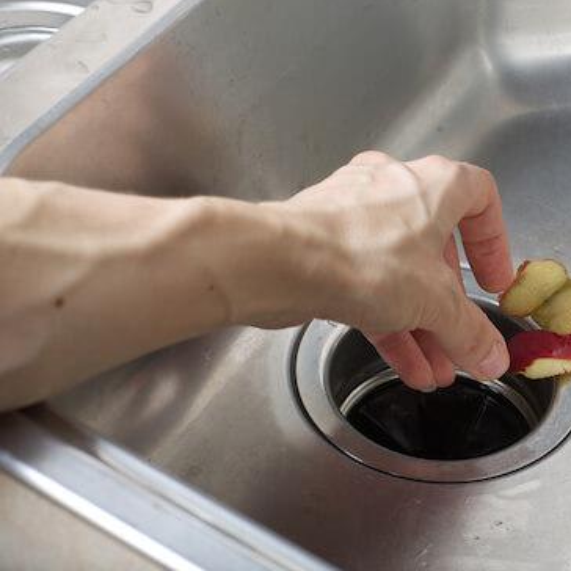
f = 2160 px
What gripper opening do I need for the sink drain? Report lengths in inches. Format: JSON
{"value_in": 4.3}
Need depth of the sink drain from the camera. Report lengths in inches. Format: JSON
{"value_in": 34.4}
